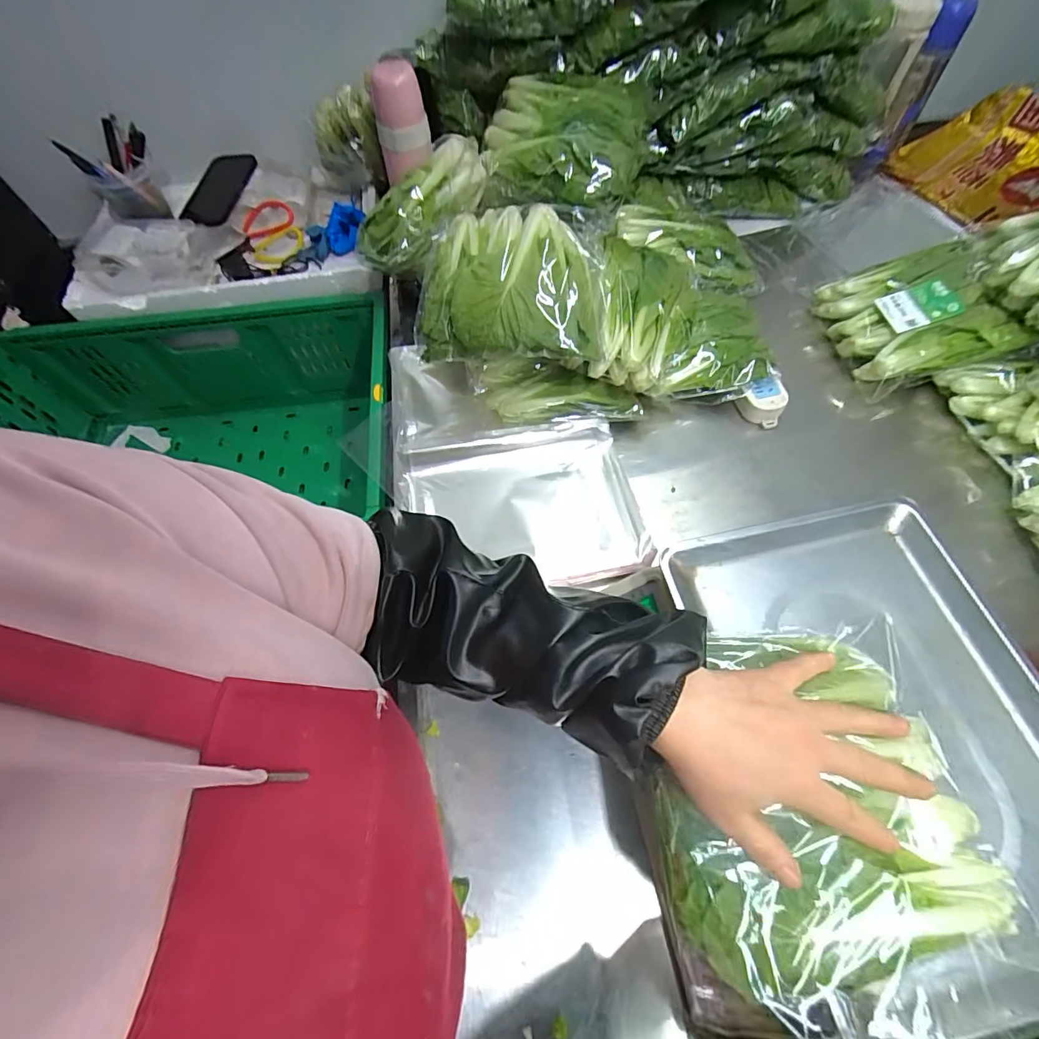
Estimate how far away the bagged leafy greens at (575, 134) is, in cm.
60.3
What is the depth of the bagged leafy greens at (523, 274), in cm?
53.7
